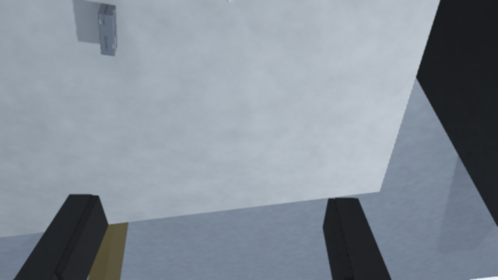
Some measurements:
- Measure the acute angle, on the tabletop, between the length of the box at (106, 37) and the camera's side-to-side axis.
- about 77°
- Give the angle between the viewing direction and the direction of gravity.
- about 51°
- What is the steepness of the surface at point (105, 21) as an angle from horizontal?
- about 0°
